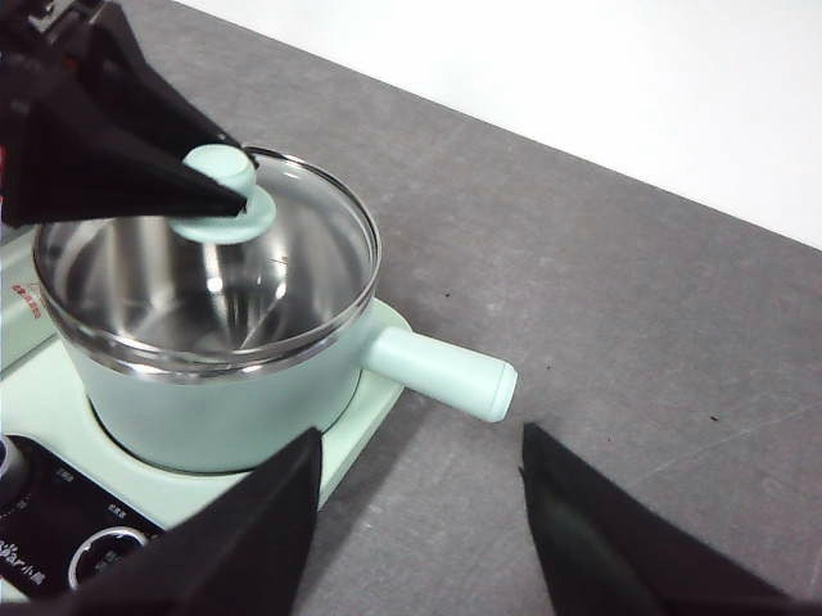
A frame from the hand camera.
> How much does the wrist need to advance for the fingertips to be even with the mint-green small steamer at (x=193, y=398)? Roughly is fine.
About 0.11 m along the axis.
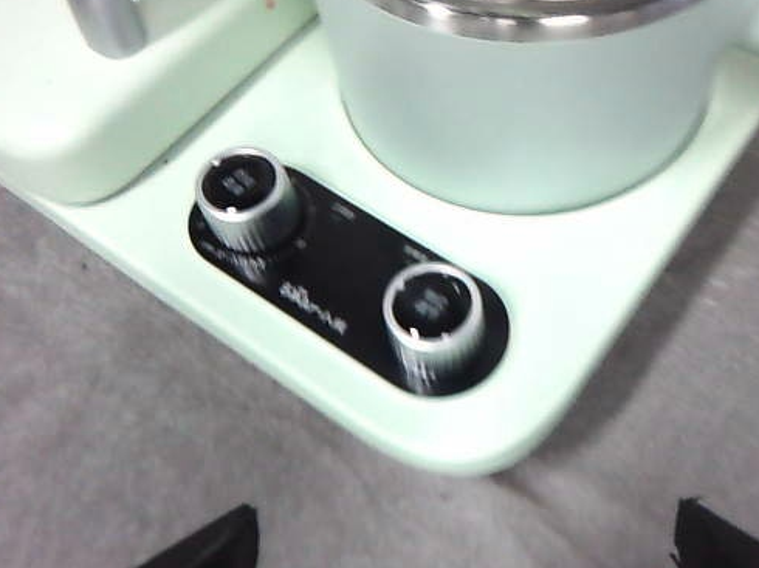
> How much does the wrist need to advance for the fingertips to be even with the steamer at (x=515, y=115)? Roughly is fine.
About 0.13 m along the axis.
